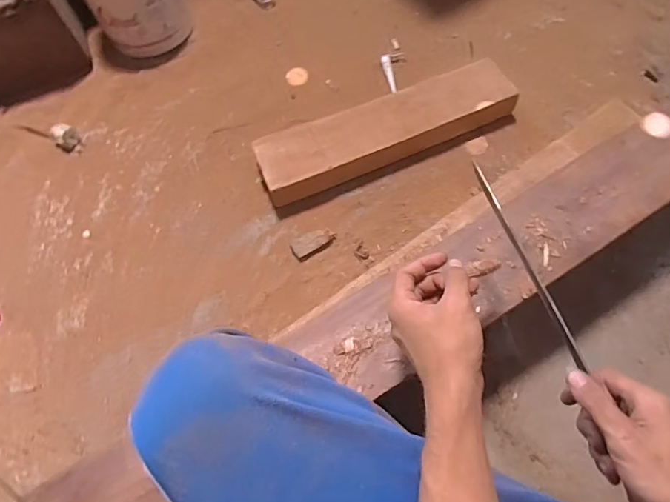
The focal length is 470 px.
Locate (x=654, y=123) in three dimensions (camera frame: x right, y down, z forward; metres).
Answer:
(0.439, -0.176, 0.622)

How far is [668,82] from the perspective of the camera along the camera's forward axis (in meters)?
0.900

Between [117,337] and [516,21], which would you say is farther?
[516,21]

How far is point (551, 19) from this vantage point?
96.8 cm

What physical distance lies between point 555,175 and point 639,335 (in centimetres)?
31.6

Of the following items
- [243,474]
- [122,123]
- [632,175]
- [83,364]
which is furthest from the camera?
[122,123]

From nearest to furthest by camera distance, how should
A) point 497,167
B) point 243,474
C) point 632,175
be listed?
point 243,474 < point 632,175 < point 497,167

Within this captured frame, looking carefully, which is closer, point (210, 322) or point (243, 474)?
point (243, 474)

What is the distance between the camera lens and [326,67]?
0.943 meters

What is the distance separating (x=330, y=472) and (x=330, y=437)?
2.1cm

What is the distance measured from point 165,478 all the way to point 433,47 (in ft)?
2.982

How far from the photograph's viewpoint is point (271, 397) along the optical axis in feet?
1.072

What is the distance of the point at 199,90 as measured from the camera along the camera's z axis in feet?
3.128

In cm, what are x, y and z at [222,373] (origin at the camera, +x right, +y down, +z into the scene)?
(-7.4, 8.1, 32.0)

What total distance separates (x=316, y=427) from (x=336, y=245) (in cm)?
47.6

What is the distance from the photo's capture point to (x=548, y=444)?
656mm

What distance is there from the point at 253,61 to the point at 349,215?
413mm

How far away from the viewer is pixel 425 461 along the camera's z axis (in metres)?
0.339

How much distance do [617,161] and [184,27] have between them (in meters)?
0.861

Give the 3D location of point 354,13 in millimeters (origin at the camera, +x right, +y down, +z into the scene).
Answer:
(44, -519, 1001)

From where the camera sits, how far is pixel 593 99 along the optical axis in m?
0.868

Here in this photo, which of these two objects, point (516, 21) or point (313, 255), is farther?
point (516, 21)

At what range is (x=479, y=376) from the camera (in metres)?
0.361
